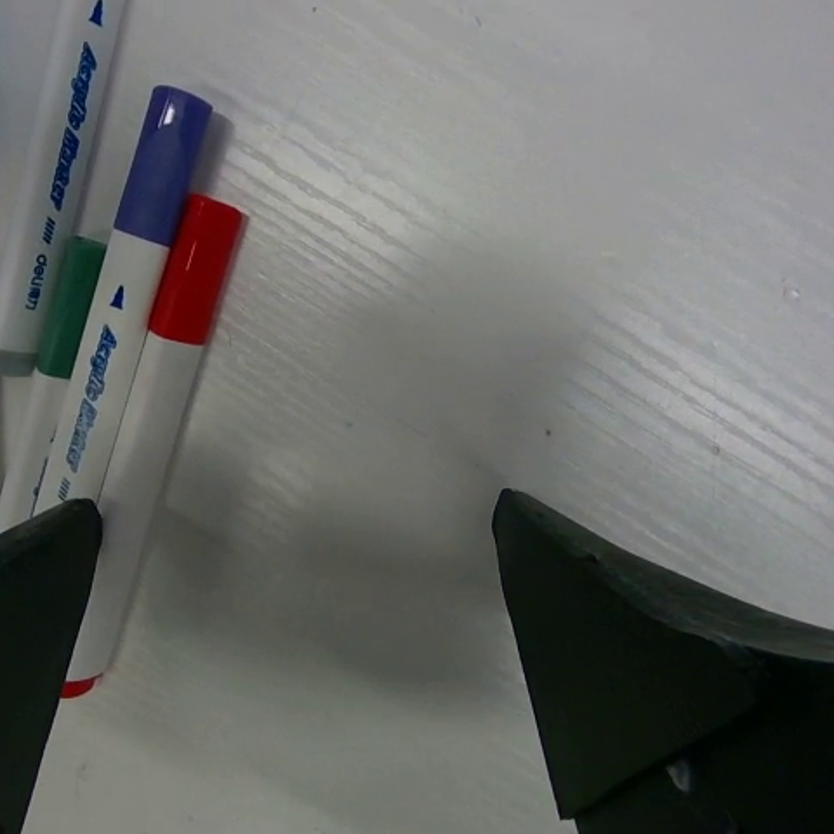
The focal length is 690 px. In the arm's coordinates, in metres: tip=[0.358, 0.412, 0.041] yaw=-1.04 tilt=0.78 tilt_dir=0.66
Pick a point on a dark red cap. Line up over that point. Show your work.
Dark red cap: at (198, 264)
Where the gripper would land: (301, 502)
Offset right in the image ~ -0.019 m
Offset up in the image ~ 0.053 m
Image right, in the arm's axes = (cos(yaw), sin(yaw)) = (cos(-1.04), sin(-1.04)) = (0.506, -0.862)
Image up, in the arm's axes = (-sin(yaw), cos(yaw)) = (0.862, 0.506)
Move = offset right * image right + offset up * image up = -0.019 * (0.506, -0.862) + 0.053 * (0.862, 0.506) = (0.036, 0.043) m
New position = tip + move = (0.358, 0.412) + (0.036, 0.043) = (0.394, 0.455) m
Length of the move = sqrt(0.036**2 + 0.043**2) = 0.056 m
Already lined up (within 0.02 m)? 0.056 >= 0.02, so no
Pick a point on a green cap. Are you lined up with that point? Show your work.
Green cap: at (82, 261)
Where the gripper would land: (301, 502)
Offset right in the image ~ -0.044 m
Offset up in the image ~ 0.055 m
Image right, in the arm's axes = (cos(yaw), sin(yaw)) = (cos(-1.04), sin(-1.04)) = (0.506, -0.862)
Image up, in the arm's axes = (-sin(yaw), cos(yaw)) = (0.862, 0.506)
Move = offset right * image right + offset up * image up = -0.044 * (0.506, -0.862) + 0.055 * (0.862, 0.506) = (0.025, 0.066) m
New position = tip + move = (0.358, 0.412) + (0.025, 0.066) = (0.383, 0.478) m
Length of the move = sqrt(0.025**2 + 0.066**2) = 0.071 m
Lined up (within 0.02 m)? 0.071 >= 0.02, so no
